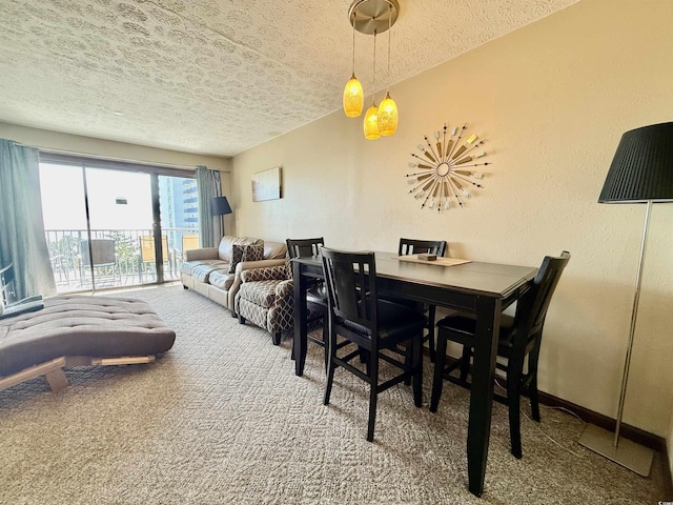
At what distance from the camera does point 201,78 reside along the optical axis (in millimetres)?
2445

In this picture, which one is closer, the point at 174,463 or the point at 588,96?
the point at 174,463

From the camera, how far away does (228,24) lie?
1.78 metres

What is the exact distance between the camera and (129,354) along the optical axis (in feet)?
6.56

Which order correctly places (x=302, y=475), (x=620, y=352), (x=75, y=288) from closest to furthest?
1. (x=302, y=475)
2. (x=620, y=352)
3. (x=75, y=288)

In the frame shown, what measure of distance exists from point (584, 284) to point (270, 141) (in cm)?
420

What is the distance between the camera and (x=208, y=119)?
3.43 meters

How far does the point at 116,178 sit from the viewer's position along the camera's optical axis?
15.0ft

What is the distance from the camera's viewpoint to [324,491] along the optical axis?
44.9 inches

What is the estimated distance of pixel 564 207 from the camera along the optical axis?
1662mm

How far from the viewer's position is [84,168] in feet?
13.8

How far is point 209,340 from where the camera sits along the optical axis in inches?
103

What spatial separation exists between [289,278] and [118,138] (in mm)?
3686

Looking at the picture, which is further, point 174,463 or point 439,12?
point 439,12

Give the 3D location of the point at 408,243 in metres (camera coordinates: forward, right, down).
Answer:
(2.33, 0.63, -0.08)

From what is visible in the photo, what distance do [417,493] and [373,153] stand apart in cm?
262

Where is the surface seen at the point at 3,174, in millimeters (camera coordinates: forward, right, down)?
(3480, -4360, -1026)

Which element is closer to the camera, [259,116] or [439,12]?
[439,12]

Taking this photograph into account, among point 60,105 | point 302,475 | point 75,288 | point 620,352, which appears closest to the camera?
point 302,475

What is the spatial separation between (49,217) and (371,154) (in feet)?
16.2

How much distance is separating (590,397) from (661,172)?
1.33m

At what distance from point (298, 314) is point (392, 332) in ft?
2.55

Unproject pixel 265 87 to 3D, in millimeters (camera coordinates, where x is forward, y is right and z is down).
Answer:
(2627, -702, -1627)
